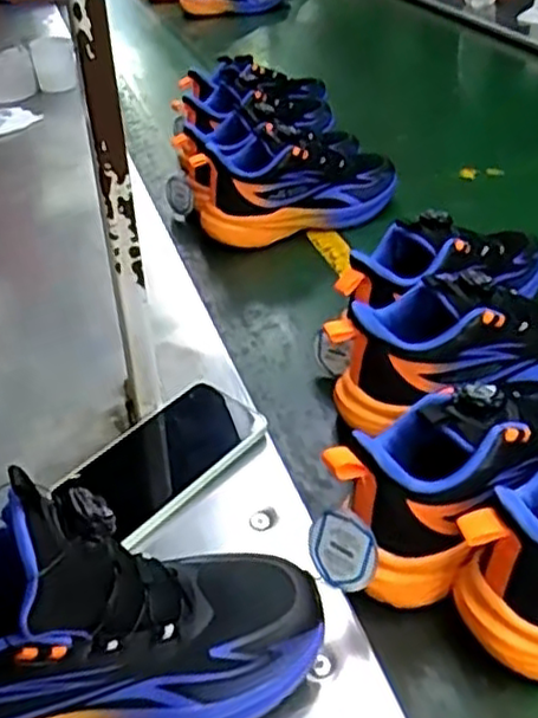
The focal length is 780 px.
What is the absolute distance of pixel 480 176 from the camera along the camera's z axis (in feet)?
3.35

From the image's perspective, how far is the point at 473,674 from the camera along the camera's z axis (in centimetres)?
47.9

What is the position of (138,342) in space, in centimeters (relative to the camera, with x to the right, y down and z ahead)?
(-9.6, -1.3, 56.8)

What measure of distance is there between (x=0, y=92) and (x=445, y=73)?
37.89 inches

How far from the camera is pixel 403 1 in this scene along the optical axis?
173.4 cm

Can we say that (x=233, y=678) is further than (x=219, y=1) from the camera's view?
No

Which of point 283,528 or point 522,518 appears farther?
point 283,528

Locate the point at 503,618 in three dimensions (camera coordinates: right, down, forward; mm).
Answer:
(129, 143, 460)

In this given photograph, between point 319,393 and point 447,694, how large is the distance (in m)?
0.27

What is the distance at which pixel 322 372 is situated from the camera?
0.69 m

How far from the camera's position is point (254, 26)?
166.6 centimetres

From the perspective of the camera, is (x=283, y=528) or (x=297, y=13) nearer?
(x=283, y=528)

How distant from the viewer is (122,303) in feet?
1.79

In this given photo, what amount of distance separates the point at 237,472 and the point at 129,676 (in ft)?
0.68

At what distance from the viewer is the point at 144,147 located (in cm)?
110.8

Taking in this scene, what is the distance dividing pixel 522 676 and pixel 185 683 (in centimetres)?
20.1

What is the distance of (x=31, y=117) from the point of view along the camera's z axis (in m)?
1.17

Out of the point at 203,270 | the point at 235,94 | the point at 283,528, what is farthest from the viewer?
the point at 235,94

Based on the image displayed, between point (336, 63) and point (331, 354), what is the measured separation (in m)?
1.25

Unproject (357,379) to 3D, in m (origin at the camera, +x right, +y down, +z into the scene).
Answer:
(0.067, 0.014, 0.603)

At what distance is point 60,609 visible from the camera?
344 millimetres

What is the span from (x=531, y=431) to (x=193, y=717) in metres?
0.26

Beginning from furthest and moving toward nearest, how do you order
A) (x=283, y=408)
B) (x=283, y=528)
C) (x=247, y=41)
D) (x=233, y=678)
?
(x=247, y=41)
(x=283, y=408)
(x=283, y=528)
(x=233, y=678)
